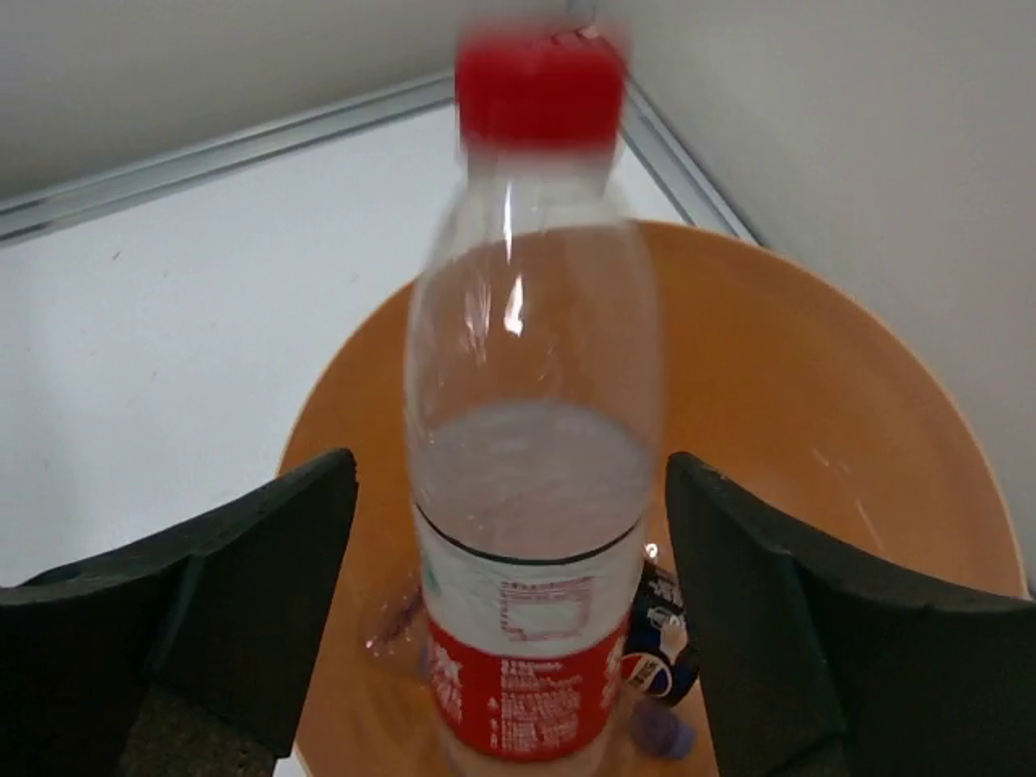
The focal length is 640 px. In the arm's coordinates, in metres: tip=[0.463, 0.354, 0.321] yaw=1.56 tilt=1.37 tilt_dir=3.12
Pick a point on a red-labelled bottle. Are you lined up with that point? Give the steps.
Red-labelled bottle: at (512, 505)
Where the gripper would land if lowered straight down: (507, 465)
Offset right in the picture ≈ 0.002 m
Offset up in the picture ≈ -0.008 m
Picture right, in the arm's axes = (cos(yaw), sin(yaw)) = (cos(1.56), sin(1.56)) = (0.011, 1.000)
Picture up, in the arm's axes = (-sin(yaw), cos(yaw)) = (-1.000, 0.011)
Move = offset right · picture right + offset up · picture up = 0.002 · (0.011, 1.000) + (-0.008) · (-1.000, 0.011) = (0.008, 0.002) m
Goal = tip + move = (0.463, 0.354) + (0.008, 0.002) = (0.471, 0.356) m
Distance to move = √(0.008² + 0.002²) = 0.008 m
Lined up (within 0.02 m)? 0.008 < 0.02, so yes
